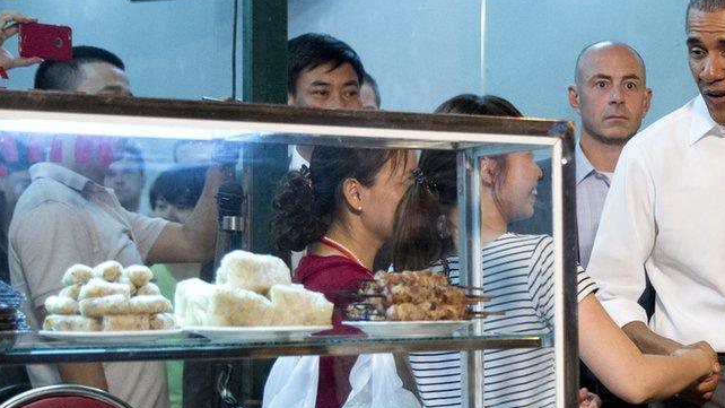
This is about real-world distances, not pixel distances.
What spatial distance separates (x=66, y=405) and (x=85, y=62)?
4.18 feet

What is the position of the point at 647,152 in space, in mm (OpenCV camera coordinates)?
(847, -154, 3651)

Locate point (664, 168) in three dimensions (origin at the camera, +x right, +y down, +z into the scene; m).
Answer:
(0.89, -0.10, 3.63)

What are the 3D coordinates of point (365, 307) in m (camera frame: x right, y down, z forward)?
(0.01, 0.18, 2.17)

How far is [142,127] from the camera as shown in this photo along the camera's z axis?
1.85 metres

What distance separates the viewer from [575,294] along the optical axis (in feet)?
6.96

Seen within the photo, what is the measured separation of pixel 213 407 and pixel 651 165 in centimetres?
176

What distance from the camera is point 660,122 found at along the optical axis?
12.2ft

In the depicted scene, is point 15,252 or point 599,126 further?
point 599,126

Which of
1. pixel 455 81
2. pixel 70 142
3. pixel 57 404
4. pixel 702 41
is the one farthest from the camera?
pixel 455 81

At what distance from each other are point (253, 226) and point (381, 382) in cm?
131

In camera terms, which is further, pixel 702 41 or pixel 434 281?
pixel 702 41

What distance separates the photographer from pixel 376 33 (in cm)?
417

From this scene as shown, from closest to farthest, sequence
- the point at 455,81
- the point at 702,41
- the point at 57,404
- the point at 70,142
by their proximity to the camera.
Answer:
the point at 70,142 → the point at 57,404 → the point at 702,41 → the point at 455,81

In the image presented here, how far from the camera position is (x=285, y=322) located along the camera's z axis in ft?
6.61

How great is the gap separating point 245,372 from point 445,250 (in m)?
0.74

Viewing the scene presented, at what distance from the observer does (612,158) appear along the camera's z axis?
14.2 feet

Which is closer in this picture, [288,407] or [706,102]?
[288,407]

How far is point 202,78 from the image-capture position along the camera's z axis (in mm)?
3676

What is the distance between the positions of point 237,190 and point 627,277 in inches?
47.4

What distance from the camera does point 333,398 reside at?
2340 millimetres

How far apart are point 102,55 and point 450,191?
58.6 inches

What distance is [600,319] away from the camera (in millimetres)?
2548
